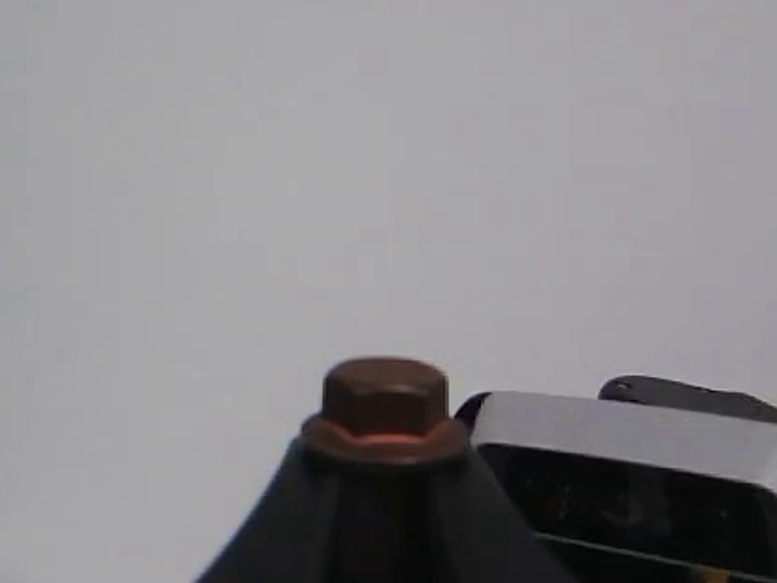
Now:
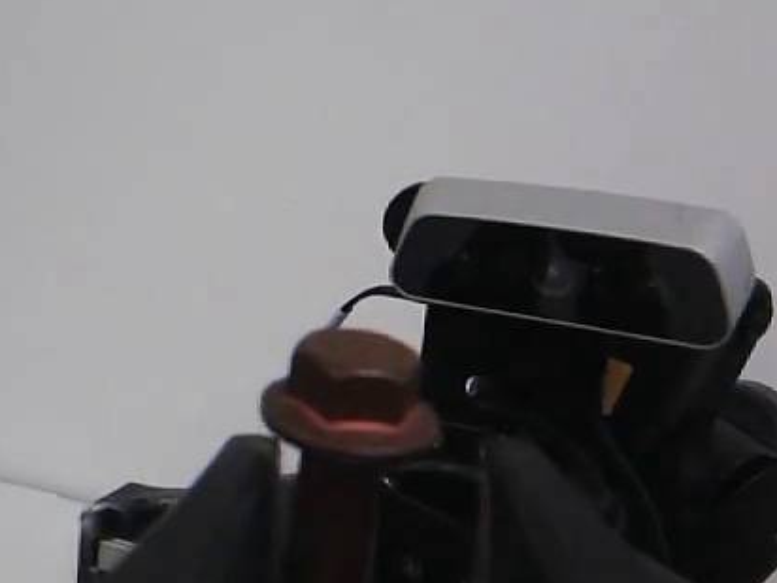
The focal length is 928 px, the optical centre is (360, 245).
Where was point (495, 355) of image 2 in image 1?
moved
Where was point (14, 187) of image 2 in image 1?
[116, 350]
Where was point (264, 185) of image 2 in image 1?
[346, 330]
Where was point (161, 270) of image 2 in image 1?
[255, 419]
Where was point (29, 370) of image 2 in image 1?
[138, 525]
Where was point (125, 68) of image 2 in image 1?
[210, 232]
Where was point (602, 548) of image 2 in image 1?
on the gripper
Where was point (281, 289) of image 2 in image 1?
hidden
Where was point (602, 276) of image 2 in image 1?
moved
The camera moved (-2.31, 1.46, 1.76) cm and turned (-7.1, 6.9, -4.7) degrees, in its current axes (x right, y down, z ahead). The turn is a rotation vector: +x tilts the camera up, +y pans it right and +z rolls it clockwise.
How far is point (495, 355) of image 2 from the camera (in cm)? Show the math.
Same point in image 1: it moved, so can't triangulate
Estimated depth ≈ 21.2 cm
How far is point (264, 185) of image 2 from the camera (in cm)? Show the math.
Same point in image 1: (346, 330)
Lens distortion: small
With the camera's turn undone = (346, 330) rotated by (7.1, -6.9, 4.7) degrees = (231, 209)
Shift in x = 231 - 264 = -33 px
Pixels from centre = 231 - 360 = -129 px
Depth = (focal length × move right - pixels from centre × move ahead) / shift = (928 × (-2.31) - (-129) × 1.76) / (-33) = (-2143.68 - (-227.04)) / (-33) = -1916.64 / (-33) = 58.1 cm
